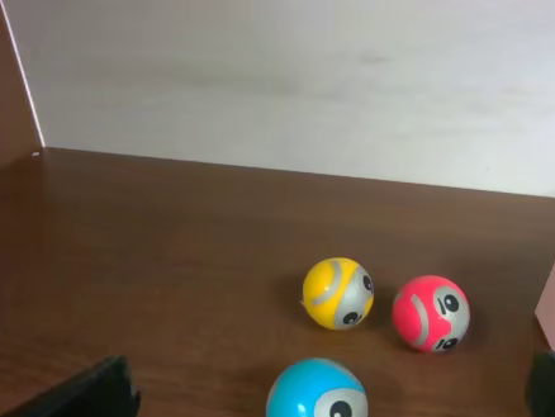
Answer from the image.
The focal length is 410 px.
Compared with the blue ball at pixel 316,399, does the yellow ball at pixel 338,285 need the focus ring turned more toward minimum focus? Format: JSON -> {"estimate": "no"}
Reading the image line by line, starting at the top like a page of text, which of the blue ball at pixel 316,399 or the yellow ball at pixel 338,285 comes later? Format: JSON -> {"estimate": "the blue ball"}
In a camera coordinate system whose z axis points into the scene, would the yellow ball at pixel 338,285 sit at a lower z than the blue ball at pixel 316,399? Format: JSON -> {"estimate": "no"}
